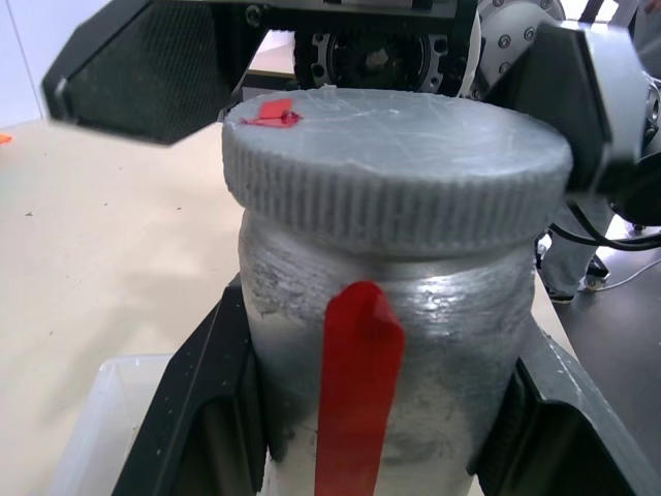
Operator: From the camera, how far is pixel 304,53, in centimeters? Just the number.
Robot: 13.2
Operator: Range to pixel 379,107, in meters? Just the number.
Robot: 0.068
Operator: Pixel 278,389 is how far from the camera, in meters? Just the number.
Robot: 0.063
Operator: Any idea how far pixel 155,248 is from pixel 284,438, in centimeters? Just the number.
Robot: 33.4
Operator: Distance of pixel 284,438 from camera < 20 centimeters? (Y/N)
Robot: Y
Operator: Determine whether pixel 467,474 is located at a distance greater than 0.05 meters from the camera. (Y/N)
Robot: Y
